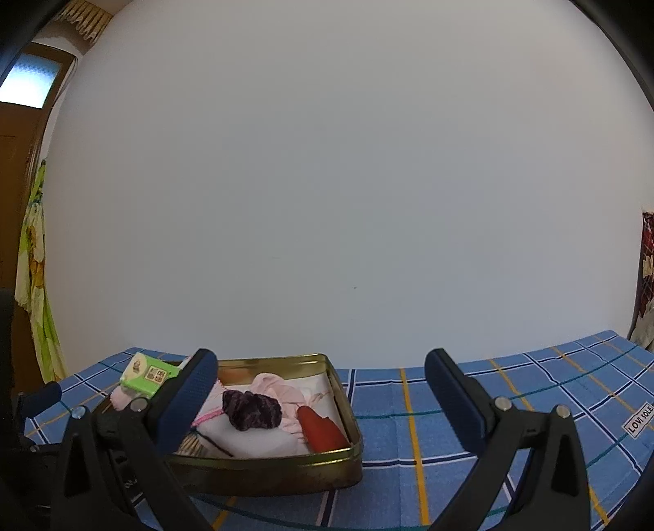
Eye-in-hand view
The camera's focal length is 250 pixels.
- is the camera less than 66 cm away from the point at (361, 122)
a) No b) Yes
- b
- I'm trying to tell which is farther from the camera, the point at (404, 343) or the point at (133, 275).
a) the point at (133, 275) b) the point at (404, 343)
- a
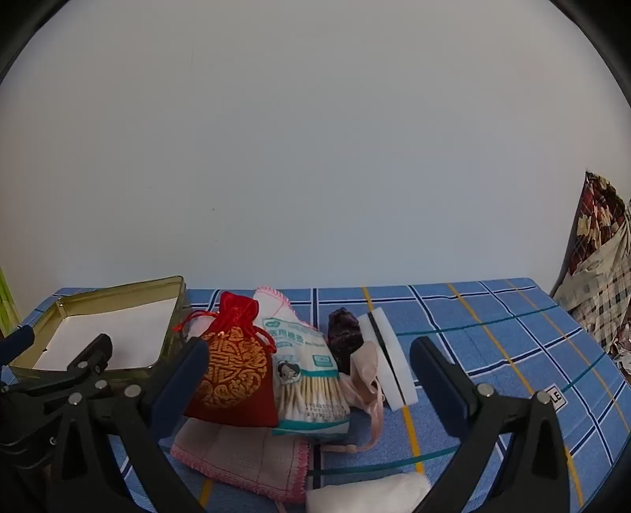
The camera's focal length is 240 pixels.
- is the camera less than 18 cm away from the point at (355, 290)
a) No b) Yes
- a
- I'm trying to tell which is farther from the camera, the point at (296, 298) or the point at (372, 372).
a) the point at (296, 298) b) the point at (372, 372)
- a
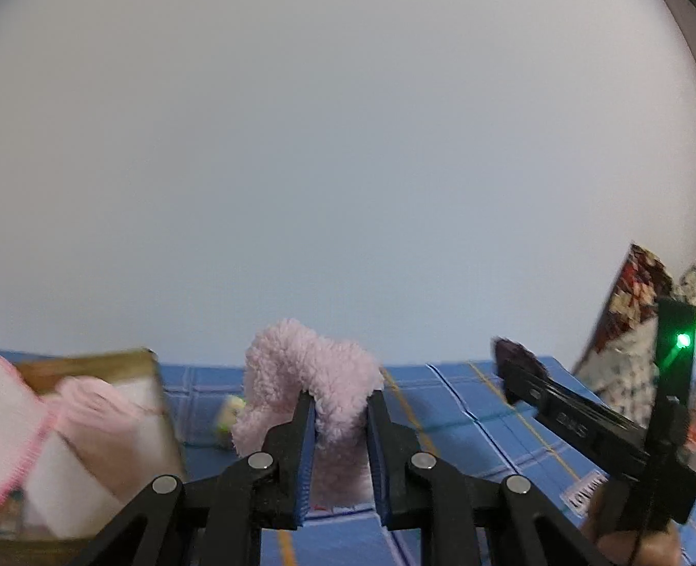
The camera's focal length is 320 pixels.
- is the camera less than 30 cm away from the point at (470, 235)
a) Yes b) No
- b
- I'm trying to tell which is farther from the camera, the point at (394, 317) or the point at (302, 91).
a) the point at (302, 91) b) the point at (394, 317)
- b
